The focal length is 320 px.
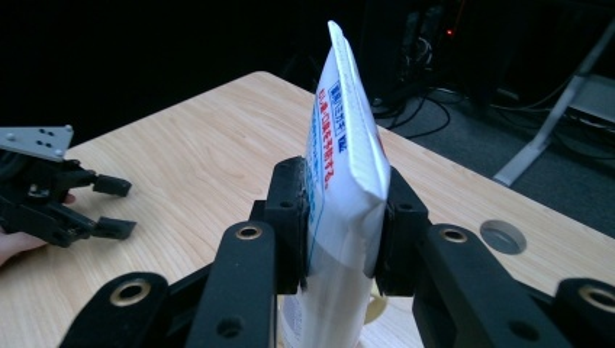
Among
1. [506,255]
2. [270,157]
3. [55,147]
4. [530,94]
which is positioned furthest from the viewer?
[530,94]

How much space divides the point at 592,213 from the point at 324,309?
1570 millimetres

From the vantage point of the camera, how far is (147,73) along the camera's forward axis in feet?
3.139

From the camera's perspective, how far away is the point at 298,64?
155.3cm

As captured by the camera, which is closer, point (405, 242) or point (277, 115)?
point (405, 242)

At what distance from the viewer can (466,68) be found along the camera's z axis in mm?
1621

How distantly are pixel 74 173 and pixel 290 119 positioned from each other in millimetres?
318

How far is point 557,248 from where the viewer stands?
351mm

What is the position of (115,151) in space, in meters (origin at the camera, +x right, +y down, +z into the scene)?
(-0.300, -0.035, 0.491)

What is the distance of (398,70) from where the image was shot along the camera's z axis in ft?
5.278

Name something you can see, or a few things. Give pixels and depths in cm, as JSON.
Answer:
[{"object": "white toothpaste tube", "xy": [345, 174], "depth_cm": 7.0}]

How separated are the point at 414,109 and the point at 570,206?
83.7cm

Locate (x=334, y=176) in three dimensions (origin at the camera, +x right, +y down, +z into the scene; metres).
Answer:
(0.006, 0.001, 0.073)

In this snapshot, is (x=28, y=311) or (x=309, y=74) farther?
(x=309, y=74)

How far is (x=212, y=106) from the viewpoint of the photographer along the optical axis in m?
0.583

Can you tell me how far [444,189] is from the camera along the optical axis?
0.421 m

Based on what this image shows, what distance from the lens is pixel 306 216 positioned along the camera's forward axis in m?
0.084

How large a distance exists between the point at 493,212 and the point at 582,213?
1.167m
